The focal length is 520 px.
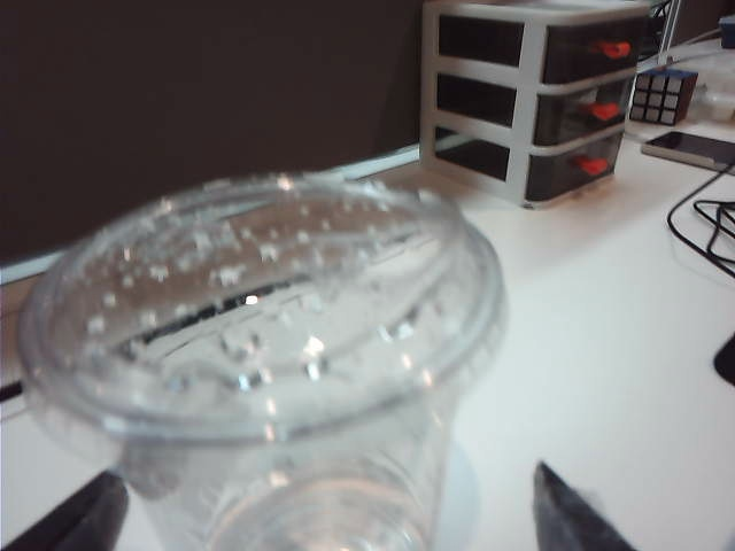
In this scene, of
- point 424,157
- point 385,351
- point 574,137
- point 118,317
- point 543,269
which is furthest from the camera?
point 424,157

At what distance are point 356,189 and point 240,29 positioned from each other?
17.6 centimetres

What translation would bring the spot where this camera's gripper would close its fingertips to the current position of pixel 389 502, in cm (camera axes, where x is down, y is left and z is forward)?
(5.8, -1.5, 12.7)

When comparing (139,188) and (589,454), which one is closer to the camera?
(589,454)

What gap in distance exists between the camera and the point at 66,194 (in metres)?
0.376

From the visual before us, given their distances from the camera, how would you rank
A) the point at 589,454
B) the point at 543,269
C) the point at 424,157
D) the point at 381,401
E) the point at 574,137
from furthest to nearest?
the point at 424,157
the point at 574,137
the point at 543,269
the point at 381,401
the point at 589,454

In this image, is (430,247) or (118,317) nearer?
(118,317)

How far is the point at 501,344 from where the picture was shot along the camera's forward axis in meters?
0.310

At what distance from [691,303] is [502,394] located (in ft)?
0.528

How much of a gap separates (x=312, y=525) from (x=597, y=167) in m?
0.406

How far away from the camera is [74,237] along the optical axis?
39.6 cm

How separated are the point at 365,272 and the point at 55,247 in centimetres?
23.3

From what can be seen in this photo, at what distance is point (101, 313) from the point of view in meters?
0.344

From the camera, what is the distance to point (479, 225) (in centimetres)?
44.7

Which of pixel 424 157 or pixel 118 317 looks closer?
pixel 118 317

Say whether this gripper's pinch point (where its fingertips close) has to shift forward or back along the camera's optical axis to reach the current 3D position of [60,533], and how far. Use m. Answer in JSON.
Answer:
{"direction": "back", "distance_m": 0.018}

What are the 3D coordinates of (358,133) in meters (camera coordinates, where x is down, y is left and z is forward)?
(-0.141, 0.018, 0.512)

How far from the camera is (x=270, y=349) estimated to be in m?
0.310

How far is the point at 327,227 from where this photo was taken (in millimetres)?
448

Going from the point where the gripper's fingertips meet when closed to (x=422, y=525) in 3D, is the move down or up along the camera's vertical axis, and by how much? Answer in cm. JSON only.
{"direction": "down", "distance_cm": 6.3}

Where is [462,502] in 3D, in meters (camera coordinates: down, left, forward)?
(0.095, -0.036, 0.222)

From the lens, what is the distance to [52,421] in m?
0.266

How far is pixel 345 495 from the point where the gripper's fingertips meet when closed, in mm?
143

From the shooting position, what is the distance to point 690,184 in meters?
0.511

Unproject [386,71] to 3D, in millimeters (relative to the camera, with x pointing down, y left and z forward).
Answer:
(-196, -9, 498)

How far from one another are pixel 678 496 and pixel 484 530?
8.6 centimetres

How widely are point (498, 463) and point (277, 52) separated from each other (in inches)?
13.95
